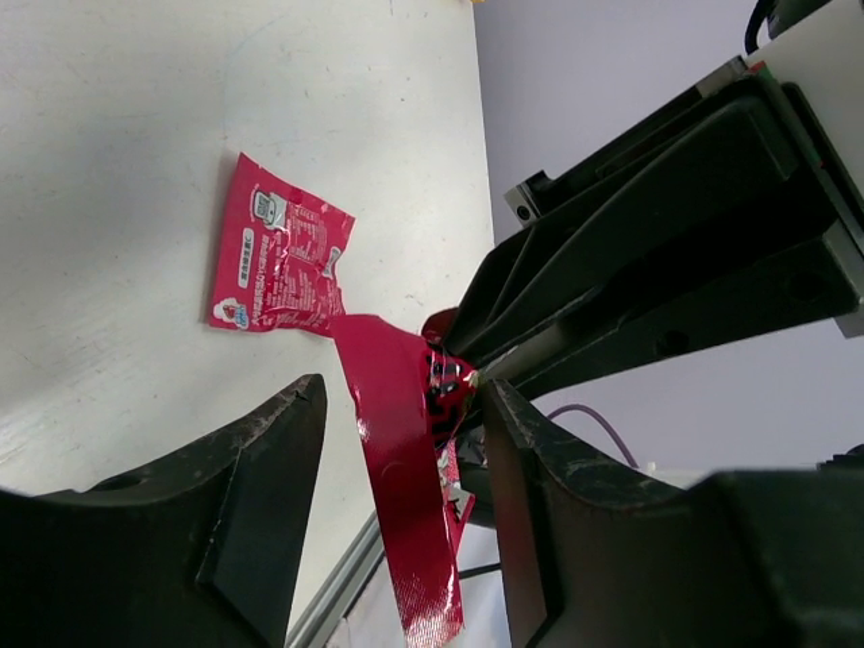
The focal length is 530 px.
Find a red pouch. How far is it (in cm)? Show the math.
Location: (284, 235)
Edge pixels: (274, 327), (295, 187)
Span in the image = sqrt((295 - 274)**2 + (327 - 187)**2) = 142 px
Actual span ~ 8.4 cm
Distance from the camera = focal length * actual span / span in the image = 530 * 8.4 / 142 = 31.4 cm
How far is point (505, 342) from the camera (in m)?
0.155
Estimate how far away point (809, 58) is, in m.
0.126
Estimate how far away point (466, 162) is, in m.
0.566
